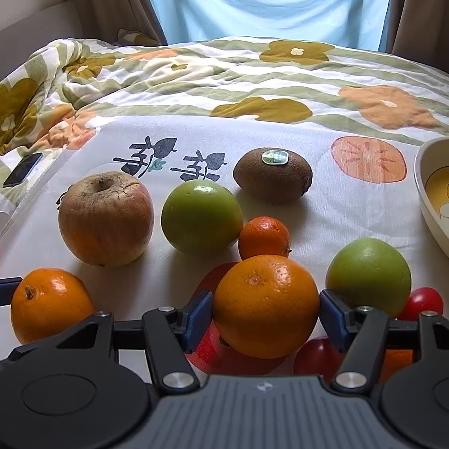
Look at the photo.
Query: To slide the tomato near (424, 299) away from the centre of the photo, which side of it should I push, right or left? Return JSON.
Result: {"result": "left"}
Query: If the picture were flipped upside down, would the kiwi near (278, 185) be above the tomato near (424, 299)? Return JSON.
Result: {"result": "no"}
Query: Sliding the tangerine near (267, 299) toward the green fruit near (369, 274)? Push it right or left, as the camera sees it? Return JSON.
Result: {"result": "right"}
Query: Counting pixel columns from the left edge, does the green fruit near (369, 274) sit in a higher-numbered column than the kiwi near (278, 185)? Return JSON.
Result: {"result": "yes"}
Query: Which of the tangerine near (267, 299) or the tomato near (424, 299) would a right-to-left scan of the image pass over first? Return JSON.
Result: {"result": "the tomato"}
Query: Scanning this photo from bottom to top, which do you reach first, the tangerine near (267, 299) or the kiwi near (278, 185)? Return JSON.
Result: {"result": "the tangerine"}
